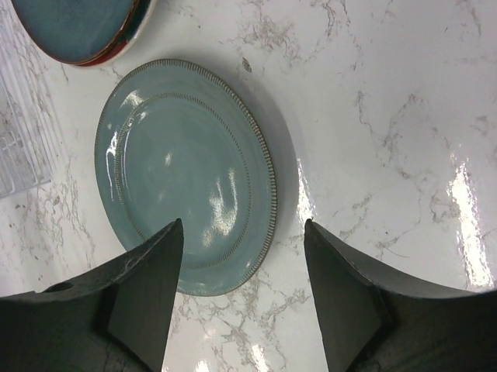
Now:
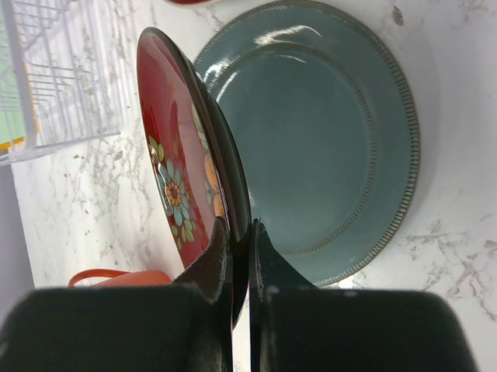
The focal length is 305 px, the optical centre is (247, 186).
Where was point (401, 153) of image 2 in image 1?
[263, 174]
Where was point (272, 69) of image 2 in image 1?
[164, 114]
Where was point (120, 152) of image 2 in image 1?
[57, 197]
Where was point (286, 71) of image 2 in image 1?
[175, 115]
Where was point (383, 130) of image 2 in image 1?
[249, 156]
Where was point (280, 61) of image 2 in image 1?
[168, 107]
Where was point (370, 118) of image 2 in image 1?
[239, 148]
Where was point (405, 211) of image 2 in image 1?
[275, 218]
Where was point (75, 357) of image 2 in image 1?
on the gripper
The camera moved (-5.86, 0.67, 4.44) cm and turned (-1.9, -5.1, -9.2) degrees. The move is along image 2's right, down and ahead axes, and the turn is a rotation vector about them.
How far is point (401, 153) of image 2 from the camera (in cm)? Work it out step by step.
Same point in image 1: (263, 174)
Lens distortion: small
With the camera's turn undone = (263, 174) rotated by (1.9, 5.1, 9.2) degrees = (293, 169)
Parallax in x = 293 − 401 = -108 px
Pixels from centre = 293 − 247 = 46 px
Depth = (focal length × move right − pixels from centre × move ahead) ÷ parallax = (305 × (-5.86) − 46 × 4.44) ÷ (-108) = (-1787.3 − 204.24) ÷ (-108) = -1991.54 ÷ (-108) = 18.4 cm
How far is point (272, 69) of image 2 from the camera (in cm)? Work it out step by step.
Same point in image 1: (164, 114)
Lens distortion: small
With the camera's turn undone = (164, 114) rotated by (1.9, 5.1, 9.2) degrees = (205, 95)
Parallax in x = 205 − 272 = -67 px
Pixels from centre = 205 − 247 = -42 px
Depth = (focal length × move right − pixels from centre × move ahead) ÷ parallax = (305 × (-5.86) − (-42) × 4.44) ÷ (-67) = (-1787.3 − (-186.48)) ÷ (-67) = -1600.82 ÷ (-67) = 23.9 cm
